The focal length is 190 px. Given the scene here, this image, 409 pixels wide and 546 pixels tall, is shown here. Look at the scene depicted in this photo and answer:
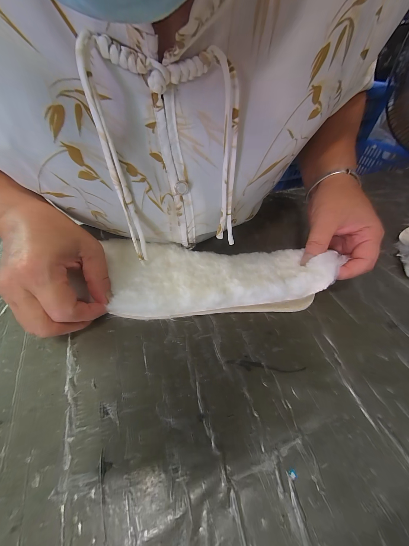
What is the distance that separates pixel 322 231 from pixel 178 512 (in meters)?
0.26

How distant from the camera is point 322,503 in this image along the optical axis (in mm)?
124

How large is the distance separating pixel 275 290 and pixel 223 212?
0.10 metres

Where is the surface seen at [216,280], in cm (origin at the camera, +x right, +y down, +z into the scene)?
(1.2, 0.8, 20.3)

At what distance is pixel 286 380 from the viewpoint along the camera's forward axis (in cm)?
16.8

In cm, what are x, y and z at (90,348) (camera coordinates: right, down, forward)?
(-10.5, 6.9, 17.9)

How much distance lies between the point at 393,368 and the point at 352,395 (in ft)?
0.18

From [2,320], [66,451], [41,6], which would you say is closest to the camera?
[41,6]

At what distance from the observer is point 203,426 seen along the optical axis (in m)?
0.15

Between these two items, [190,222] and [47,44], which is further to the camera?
[190,222]

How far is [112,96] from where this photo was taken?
5.58 inches

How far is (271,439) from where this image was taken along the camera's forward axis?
142mm

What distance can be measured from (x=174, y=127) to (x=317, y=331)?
235 mm

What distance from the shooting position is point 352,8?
0.443 ft

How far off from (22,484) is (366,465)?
0.754 ft

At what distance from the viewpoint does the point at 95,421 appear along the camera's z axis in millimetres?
145

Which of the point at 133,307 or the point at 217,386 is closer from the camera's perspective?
the point at 217,386

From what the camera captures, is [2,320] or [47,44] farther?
[2,320]

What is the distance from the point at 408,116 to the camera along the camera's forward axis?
475 mm

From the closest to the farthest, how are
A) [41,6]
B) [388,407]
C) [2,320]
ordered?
[41,6] → [388,407] → [2,320]

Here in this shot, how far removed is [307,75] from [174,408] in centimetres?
28.5

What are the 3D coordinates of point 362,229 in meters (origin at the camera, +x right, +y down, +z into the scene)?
(0.166, -0.045, 0.203)

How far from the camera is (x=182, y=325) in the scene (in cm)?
19.7
